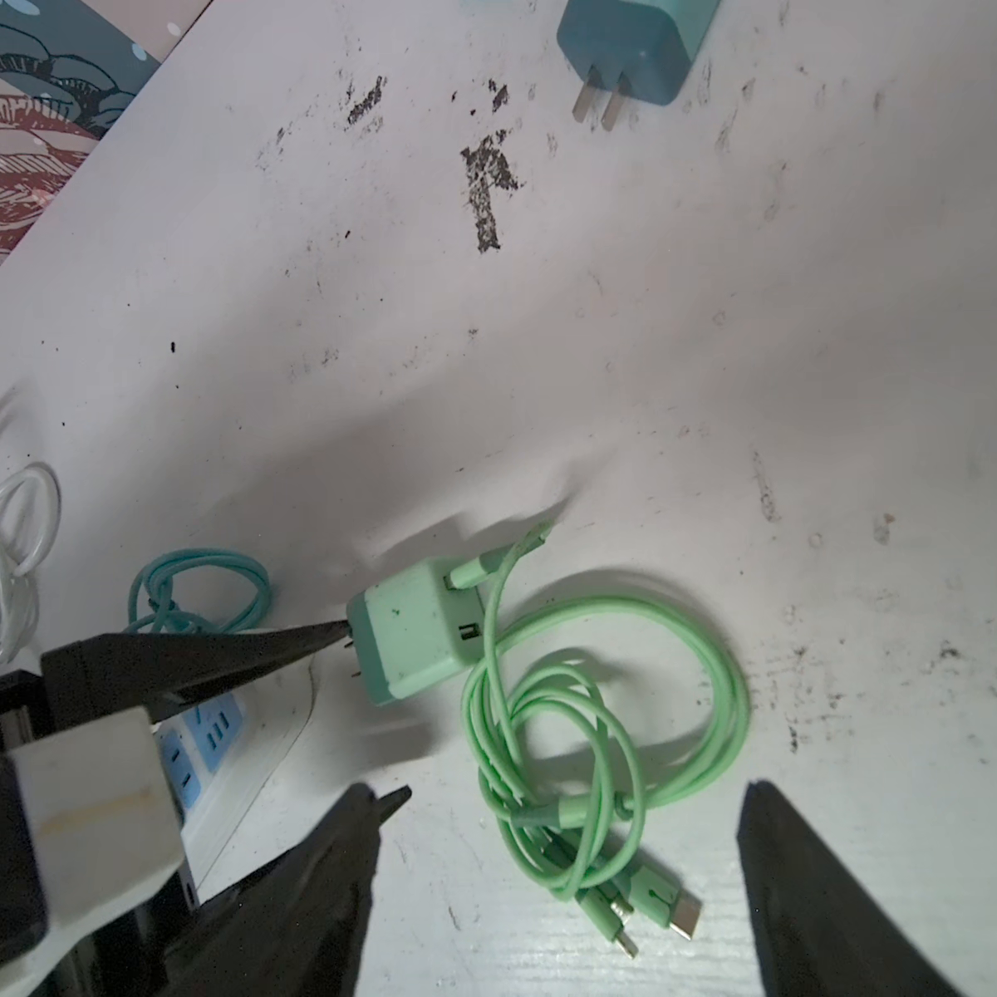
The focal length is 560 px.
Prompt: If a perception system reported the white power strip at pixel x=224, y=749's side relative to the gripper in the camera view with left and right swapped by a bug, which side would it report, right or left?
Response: Right.

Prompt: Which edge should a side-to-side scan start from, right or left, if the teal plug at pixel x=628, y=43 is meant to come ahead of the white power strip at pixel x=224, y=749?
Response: Right.

